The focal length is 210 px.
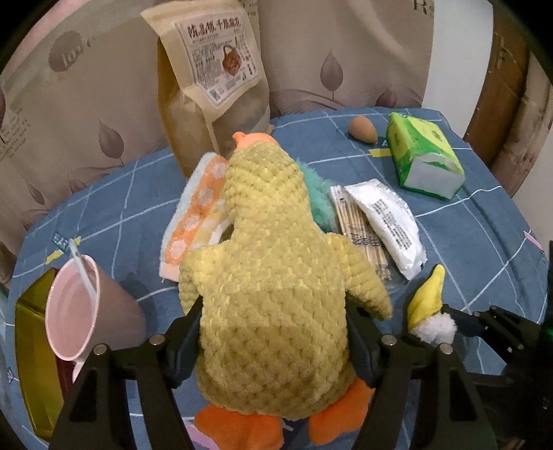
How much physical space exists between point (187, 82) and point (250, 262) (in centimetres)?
17.7

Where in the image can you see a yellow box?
(35, 363)

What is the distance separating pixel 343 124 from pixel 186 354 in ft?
1.298

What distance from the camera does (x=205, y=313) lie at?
0.299ft

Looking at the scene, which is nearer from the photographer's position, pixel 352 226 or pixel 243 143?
pixel 243 143

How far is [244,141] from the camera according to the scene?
0.458 ft

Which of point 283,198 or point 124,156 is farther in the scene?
point 124,156

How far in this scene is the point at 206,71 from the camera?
161mm

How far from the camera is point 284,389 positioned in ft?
0.243

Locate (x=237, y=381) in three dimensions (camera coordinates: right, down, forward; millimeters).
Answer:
(-15, 62, 77)

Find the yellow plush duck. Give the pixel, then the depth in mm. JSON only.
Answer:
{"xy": [277, 276], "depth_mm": 89}

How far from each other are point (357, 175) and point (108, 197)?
0.400 m

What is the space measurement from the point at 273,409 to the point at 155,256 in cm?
19.9

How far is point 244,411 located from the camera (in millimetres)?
76

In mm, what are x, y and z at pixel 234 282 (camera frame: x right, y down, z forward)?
(-16, 19, 90)

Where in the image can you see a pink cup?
(76, 311)

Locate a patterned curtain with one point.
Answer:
[86, 114]

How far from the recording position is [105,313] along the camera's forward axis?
0.368ft

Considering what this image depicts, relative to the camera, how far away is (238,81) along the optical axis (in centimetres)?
21.0

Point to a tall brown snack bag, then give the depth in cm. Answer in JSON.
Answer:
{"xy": [211, 86], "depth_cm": 17.5}

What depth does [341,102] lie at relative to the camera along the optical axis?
36.3 cm

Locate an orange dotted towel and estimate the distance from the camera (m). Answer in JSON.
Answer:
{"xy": [197, 214], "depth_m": 0.172}

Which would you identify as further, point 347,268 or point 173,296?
point 173,296
